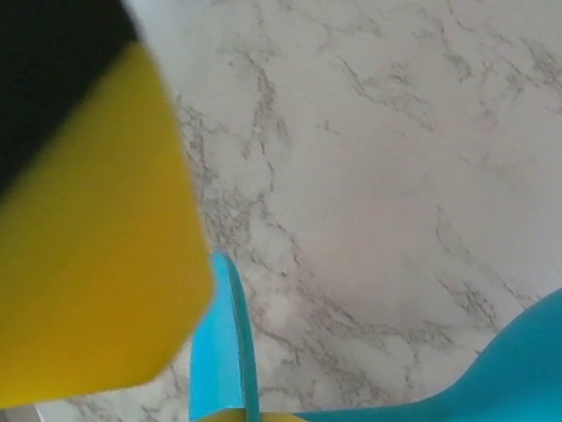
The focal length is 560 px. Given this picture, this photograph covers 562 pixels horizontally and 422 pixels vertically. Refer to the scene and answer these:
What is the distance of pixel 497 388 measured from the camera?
0.121 m

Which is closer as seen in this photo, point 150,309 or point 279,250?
point 150,309

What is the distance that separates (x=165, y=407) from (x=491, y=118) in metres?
0.255

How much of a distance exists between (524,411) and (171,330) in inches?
3.36

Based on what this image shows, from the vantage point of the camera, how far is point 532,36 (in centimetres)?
38.9

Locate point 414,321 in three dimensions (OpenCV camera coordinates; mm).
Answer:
(67, 56, 286)

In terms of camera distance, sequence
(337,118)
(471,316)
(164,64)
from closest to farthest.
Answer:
(471,316) → (337,118) → (164,64)

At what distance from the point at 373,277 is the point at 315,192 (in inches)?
2.39

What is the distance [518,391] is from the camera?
11.8 centimetres

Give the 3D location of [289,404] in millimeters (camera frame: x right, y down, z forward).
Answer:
(4, 92, 264)

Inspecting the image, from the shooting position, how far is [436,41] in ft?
1.267

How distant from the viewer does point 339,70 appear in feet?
1.225

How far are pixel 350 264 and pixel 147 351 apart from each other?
245 mm

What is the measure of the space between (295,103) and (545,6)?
19.7 centimetres

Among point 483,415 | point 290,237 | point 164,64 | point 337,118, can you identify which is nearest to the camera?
point 483,415

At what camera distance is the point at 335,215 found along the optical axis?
0.317 m

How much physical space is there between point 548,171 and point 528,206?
0.029 metres

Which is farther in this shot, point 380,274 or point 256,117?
point 256,117

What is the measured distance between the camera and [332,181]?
32.9cm

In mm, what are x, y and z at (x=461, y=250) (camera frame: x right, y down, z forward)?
(97, 22, 306)

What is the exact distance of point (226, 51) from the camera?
38.2cm

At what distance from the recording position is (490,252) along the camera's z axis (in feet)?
1.005

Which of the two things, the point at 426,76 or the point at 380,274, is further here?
the point at 426,76
